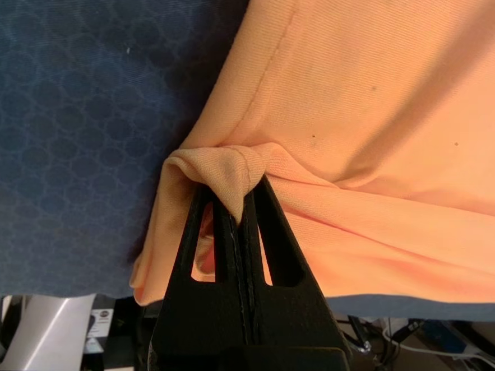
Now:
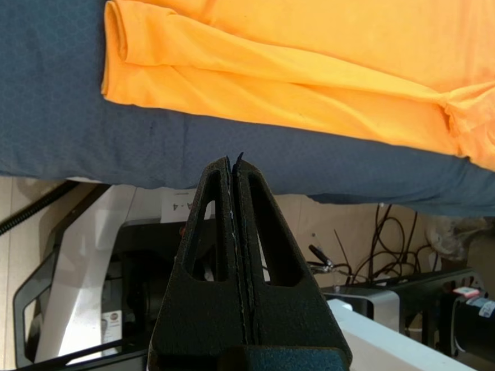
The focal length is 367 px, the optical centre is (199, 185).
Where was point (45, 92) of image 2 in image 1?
[16, 261]
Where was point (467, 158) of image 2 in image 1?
out of view
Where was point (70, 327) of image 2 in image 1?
[52, 326]
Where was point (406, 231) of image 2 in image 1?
hidden
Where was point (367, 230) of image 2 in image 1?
hidden
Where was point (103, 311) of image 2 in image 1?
[94, 308]
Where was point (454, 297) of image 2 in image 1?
out of view
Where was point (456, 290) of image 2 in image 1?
out of view
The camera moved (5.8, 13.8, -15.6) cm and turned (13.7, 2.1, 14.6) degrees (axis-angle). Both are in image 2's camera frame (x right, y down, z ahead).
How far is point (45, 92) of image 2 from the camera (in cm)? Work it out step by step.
In image 1: (16, 261)
Lens distortion: small
Without the rotation = (16, 261) rotated by (-13.7, -2.1, -14.6) degrees = (20, 414)
Disparity in y = 414 - 92 = 322 px
Pixels from centre = 414 - 185 = 229 px
Depth = (focal length * move down - pixels from centre * move ahead) / disparity = (367 * 13.8 - 229 * (-15.6)) / 322 = (5064.6 - (-3572.4)) / 322 = 8637 / 322 = 26.8 cm
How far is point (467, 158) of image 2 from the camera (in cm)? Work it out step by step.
In image 1: out of view, so can't triangulate
Depth ~ 51.0 cm
